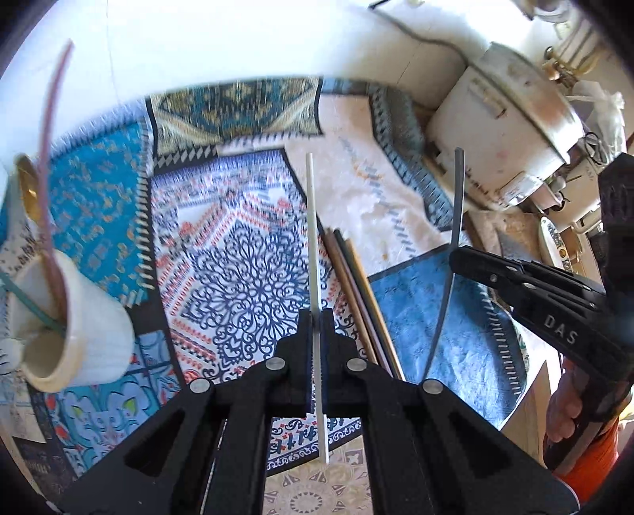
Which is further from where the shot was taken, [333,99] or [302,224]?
[333,99]

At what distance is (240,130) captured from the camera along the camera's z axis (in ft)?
0.940

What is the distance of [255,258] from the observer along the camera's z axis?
22.0 centimetres

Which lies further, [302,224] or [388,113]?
[388,113]

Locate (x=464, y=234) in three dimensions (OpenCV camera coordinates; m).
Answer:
(0.222, -0.032, 0.319)

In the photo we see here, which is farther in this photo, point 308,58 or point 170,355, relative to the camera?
point 308,58

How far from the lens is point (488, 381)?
23.0 cm

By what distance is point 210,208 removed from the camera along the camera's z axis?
0.227 m

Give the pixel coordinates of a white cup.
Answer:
(79, 325)

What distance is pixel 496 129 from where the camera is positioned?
248mm

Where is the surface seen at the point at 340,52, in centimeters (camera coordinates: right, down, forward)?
(3.2, -28.5, 25.3)

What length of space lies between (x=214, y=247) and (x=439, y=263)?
26.2 cm

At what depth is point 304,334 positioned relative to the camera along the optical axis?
0.314ft

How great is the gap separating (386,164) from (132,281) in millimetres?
356

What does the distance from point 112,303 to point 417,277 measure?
1.019ft

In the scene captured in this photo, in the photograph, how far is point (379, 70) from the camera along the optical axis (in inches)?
11.76

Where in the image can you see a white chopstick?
(311,222)

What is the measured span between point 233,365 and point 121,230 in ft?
0.576

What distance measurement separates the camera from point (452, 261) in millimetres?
145

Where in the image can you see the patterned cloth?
(238, 254)
